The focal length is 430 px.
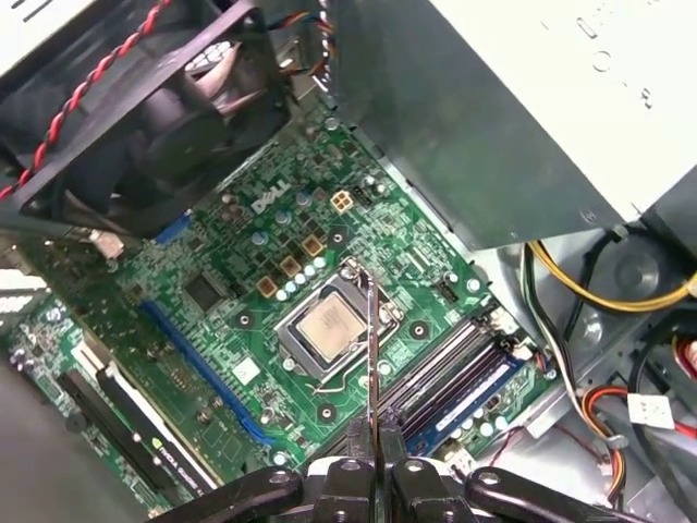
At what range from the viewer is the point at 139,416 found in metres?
0.190

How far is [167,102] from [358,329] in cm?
16.0

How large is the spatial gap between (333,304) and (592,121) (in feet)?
0.548

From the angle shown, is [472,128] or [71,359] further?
[71,359]

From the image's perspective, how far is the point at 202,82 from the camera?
0.168m

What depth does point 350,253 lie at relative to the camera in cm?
26.5

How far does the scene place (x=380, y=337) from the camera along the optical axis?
26.2cm

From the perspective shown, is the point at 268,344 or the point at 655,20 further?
the point at 268,344

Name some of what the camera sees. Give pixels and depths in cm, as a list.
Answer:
- black fan [143, 98]: 12.0 cm
- processor socket [325, 332]: 25.7 cm

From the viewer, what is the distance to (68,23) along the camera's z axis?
4.25 inches

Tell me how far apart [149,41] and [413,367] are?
0.684ft

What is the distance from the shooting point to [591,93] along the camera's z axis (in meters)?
0.125

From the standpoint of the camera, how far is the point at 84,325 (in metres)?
0.189

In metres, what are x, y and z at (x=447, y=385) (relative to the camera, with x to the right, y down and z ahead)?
(0.059, 0.070, 0.256)

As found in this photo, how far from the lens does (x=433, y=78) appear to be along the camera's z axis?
0.516ft

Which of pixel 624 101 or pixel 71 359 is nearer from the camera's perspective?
pixel 624 101

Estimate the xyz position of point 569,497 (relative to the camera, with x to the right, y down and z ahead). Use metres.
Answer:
(0.046, 0.047, 0.088)

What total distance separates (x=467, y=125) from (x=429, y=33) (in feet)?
0.123
